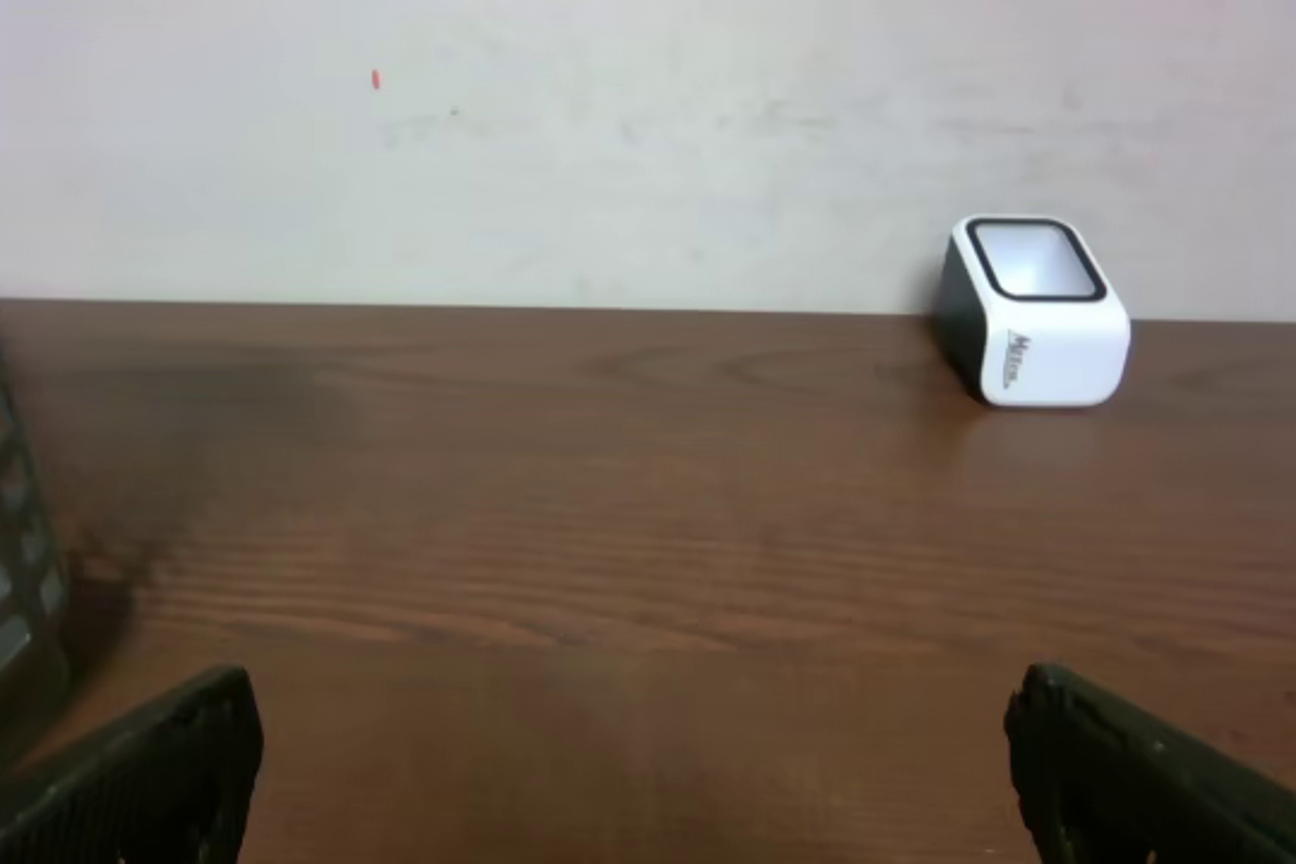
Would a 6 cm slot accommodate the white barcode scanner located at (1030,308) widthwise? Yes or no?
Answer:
no
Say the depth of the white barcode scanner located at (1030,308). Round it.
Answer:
18 in
